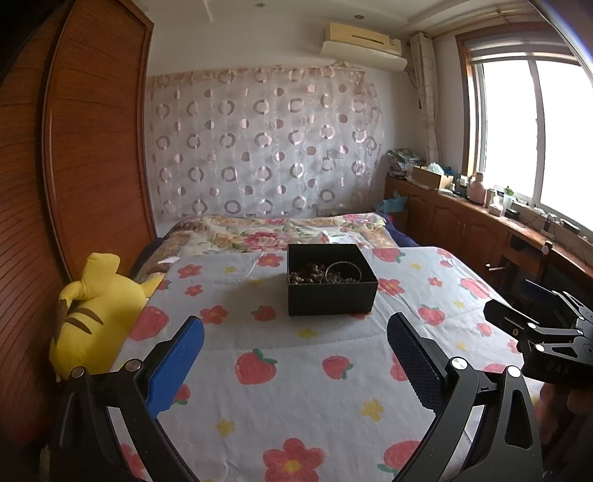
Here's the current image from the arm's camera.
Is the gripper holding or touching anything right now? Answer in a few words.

Nothing that can be seen.

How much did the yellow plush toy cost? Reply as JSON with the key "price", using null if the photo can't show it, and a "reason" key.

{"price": null, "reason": "The photo does not show what the toy cost."}

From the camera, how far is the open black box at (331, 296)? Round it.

roughly 1 ft

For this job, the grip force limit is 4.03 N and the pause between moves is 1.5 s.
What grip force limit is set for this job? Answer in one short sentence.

The grip force limit is 4.03 N.

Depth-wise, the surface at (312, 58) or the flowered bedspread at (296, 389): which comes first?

the flowered bedspread at (296, 389)

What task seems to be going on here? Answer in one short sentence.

It looks like two grippers are about to handle the jewellery-like items in the black box, though the exact goal isn't clear.

